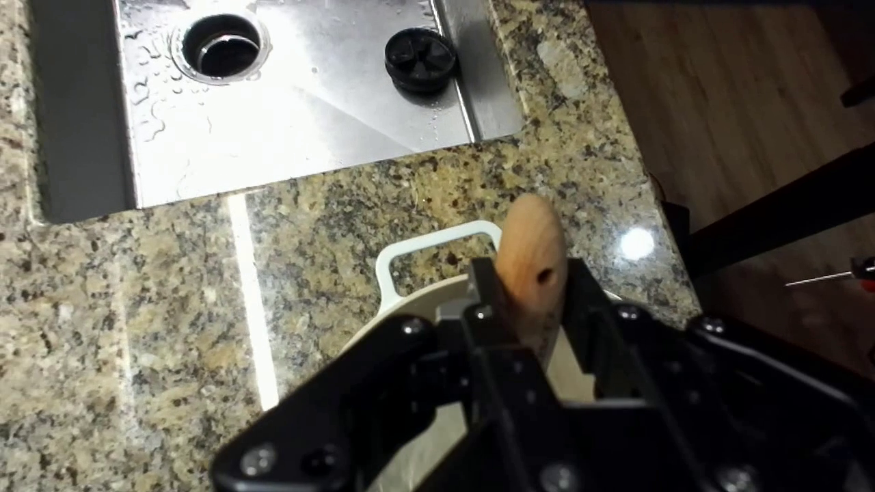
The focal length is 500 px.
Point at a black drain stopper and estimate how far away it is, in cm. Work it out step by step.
Position in the image: (420, 52)
Edge pixels: (385, 60), (456, 60)
Size in pixels = 456 - 385 = 71 px
Physical size ≈ 8.4 cm
Depth = focal length * physical size / size in pixels = 500 * 8.4 / 71 = 59.2 cm
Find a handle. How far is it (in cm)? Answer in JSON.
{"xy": [475, 227], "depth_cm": 30.5}
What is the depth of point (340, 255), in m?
0.389
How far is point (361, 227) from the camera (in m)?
0.397
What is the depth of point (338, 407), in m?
0.097
